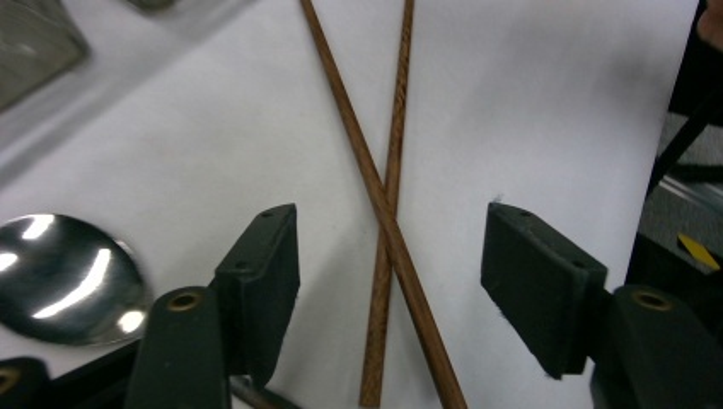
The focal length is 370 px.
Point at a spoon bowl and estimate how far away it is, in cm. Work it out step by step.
Position in the image: (58, 282)
Opposite edges: (75, 218), (75, 345)
Apparent size = 345 - 218 = 127 px
Real size ≈ 4.0 cm
Depth = focal length * real size / apparent size = 370 * 4.0 / 127 = 11.7 cm
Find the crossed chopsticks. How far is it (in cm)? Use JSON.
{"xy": [387, 212], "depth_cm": 14.8}
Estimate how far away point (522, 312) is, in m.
0.084
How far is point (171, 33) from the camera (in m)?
0.173
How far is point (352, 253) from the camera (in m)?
0.141
